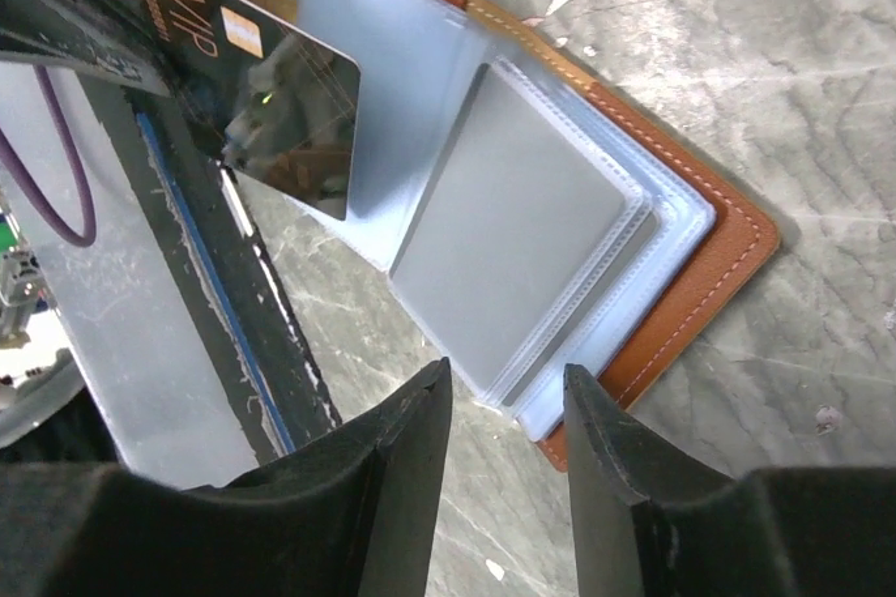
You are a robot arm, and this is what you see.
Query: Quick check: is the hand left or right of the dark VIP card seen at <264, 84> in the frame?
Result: right
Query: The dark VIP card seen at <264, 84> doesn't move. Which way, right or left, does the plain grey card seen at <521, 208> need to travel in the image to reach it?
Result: left
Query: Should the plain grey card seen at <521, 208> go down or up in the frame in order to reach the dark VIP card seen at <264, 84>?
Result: up
